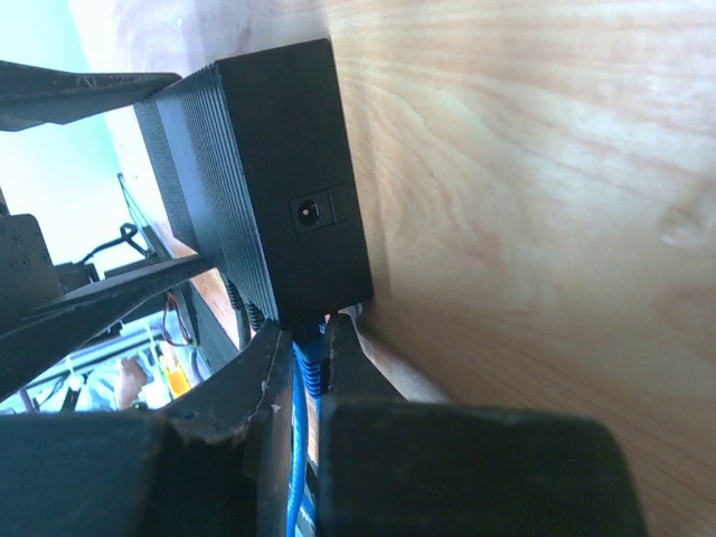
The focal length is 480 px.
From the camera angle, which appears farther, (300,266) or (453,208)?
(300,266)

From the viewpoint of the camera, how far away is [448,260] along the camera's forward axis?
0.328 ft

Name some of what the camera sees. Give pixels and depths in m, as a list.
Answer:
- switch [279,168]: 0.115 m

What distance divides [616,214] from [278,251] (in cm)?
7.7

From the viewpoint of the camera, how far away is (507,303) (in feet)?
0.29

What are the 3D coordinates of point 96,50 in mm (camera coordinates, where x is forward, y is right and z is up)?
(484, -276, 231)

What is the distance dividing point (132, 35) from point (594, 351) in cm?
33.3

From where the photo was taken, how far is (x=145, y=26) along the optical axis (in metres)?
0.26

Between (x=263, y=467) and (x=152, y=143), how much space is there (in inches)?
6.92

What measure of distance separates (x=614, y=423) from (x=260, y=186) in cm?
8.6

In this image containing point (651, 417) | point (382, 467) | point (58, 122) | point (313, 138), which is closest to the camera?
point (382, 467)

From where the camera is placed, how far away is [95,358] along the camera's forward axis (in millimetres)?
732

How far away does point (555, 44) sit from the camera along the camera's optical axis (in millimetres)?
65

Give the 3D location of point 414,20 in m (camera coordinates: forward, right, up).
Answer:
(0.085, 0.010, 0.044)

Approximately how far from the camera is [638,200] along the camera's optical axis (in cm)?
6.3

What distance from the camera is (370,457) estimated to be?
1.25 inches

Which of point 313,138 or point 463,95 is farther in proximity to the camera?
point 313,138

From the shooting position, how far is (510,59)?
7.2cm
